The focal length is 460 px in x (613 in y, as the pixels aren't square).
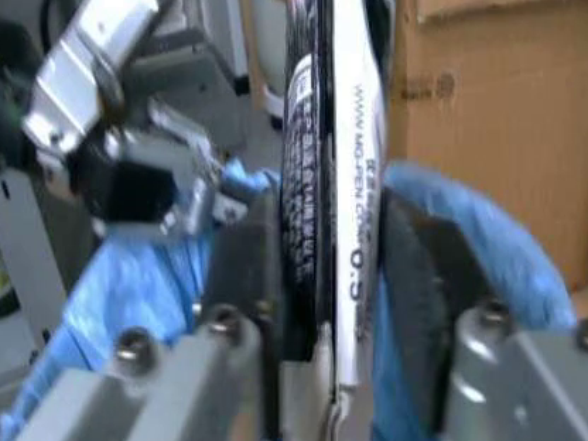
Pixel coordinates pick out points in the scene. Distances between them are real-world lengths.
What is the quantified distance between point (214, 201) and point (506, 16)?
0.530m

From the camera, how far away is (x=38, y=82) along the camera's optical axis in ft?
0.702

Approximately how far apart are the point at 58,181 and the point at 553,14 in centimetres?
64.7

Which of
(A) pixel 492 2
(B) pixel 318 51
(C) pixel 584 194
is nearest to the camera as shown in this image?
(B) pixel 318 51

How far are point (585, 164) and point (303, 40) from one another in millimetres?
749

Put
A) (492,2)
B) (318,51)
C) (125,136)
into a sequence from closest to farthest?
(318,51)
(125,136)
(492,2)

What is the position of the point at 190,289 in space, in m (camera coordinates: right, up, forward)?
(-0.056, -0.028, 0.245)

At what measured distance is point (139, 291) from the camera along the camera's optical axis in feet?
0.757

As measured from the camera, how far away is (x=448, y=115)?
2.126 ft

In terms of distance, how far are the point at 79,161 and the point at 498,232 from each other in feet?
0.636

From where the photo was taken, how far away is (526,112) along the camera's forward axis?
0.670 metres

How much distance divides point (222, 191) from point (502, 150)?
1.830 ft

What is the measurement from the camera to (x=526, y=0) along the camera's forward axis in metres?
0.586

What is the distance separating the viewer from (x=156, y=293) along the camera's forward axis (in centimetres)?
23.3

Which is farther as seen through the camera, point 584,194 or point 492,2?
point 584,194

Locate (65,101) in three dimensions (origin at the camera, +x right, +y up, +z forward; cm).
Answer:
(-10.9, 4.3, 21.5)

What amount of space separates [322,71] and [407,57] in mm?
528

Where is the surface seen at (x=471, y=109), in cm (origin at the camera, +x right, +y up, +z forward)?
(24.9, 11.7, 65.1)

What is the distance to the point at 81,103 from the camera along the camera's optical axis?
21.6 centimetres

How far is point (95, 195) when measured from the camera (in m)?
0.219

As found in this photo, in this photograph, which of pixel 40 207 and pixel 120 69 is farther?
pixel 40 207

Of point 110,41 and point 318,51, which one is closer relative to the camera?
point 318,51

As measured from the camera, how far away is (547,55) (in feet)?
2.124
